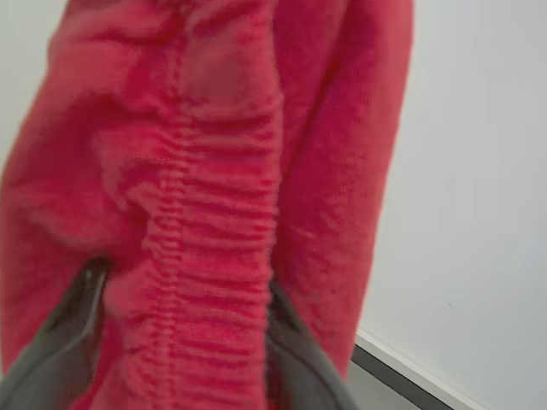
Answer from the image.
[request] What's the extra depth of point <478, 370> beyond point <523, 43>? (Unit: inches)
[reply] 2.6
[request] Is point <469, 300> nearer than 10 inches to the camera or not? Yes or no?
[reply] No.
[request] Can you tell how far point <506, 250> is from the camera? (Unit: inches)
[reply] 19.0
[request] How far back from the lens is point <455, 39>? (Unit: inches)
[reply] 18.2
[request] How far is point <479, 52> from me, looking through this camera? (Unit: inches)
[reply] 18.1
